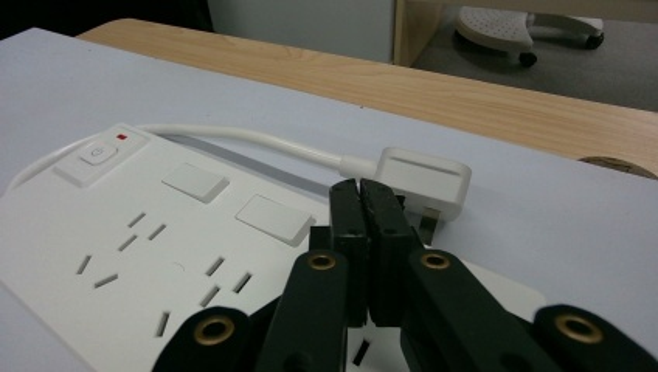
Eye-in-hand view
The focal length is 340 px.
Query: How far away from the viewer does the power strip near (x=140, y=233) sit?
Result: 12.9 centimetres
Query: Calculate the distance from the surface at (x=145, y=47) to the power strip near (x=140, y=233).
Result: 32.4 centimetres
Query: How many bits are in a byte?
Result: Eight
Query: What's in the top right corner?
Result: A chair base with casters
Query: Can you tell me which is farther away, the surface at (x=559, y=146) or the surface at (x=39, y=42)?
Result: The surface at (x=39, y=42)
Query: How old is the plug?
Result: The photo can't show how old the plug is.
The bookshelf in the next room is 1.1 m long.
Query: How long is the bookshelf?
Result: 1.1 m
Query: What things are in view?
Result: Power strip, plug, cable, desk, black gripper, chair base
